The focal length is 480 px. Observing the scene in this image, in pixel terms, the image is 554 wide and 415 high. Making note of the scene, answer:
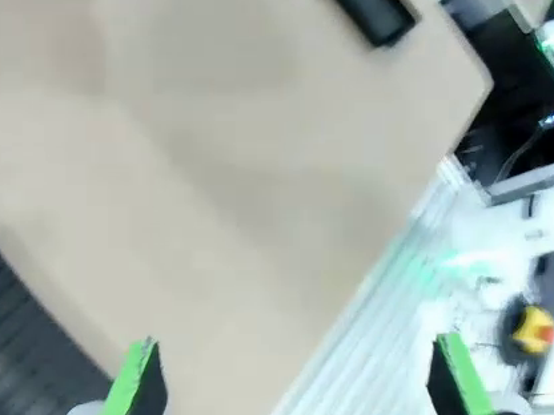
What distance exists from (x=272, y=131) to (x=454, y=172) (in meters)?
0.56

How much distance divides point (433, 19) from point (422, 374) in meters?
0.65

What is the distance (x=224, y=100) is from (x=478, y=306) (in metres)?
0.65

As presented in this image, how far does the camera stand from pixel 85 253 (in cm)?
39.6

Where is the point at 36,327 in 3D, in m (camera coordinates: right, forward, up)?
(-0.187, 0.335, -0.092)

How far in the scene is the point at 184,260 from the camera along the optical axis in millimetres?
446

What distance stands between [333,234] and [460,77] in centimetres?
45.5

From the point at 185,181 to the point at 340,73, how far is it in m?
0.29

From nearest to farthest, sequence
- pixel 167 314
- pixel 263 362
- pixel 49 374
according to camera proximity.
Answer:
1. pixel 49 374
2. pixel 167 314
3. pixel 263 362

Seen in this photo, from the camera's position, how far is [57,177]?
0.40 meters

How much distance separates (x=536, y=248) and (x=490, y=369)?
0.27m

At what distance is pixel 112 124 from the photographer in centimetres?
44.2

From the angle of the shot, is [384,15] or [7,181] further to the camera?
[384,15]

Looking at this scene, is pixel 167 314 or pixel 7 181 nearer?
pixel 7 181

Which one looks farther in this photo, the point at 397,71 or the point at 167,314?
the point at 397,71

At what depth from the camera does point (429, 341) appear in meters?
0.80

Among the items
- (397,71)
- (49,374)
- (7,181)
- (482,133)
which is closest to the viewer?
(49,374)

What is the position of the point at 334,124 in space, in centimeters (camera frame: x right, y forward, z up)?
(7.3, 60.2, 10.5)

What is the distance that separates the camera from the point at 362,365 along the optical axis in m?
0.71

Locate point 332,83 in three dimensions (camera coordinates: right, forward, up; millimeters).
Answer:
(72, 621, 165)

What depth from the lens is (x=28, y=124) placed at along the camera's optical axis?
0.40 m

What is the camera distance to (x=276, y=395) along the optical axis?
45.5 centimetres

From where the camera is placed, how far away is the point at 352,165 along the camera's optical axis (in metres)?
0.60
